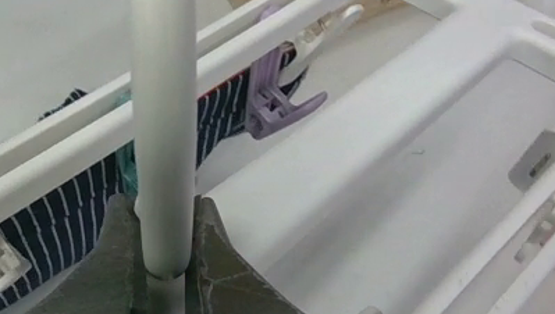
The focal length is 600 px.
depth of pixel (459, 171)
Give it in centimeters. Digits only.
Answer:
48.3
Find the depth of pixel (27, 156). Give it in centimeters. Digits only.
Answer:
17.2
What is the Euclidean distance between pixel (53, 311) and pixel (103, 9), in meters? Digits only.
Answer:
0.435
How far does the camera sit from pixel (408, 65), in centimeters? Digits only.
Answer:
21.4
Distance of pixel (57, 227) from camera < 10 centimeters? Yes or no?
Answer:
No
